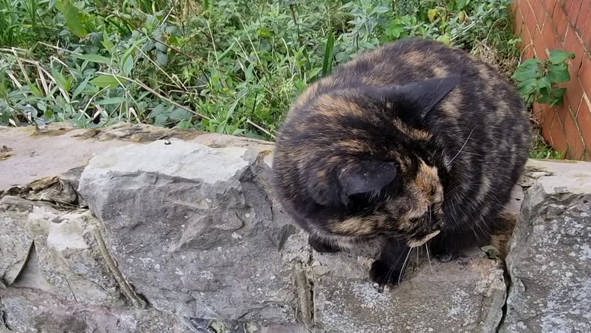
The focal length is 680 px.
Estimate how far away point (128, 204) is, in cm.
73.2
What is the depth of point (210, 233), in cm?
74.8
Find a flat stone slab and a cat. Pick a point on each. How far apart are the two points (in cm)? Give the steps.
Flat stone slab: at (192, 230), depth ≈ 74.6 cm
Cat: at (403, 154), depth ≈ 69.8 cm
Gap in the image plane ≈ 24.0 cm
Depth gap = 74.6 − 69.8 = 4.8 cm
Total distance = √(gap in the image plane² + depth gap²) = √(24.0² + 4.8²) = 24.5 cm
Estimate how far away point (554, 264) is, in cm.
70.4
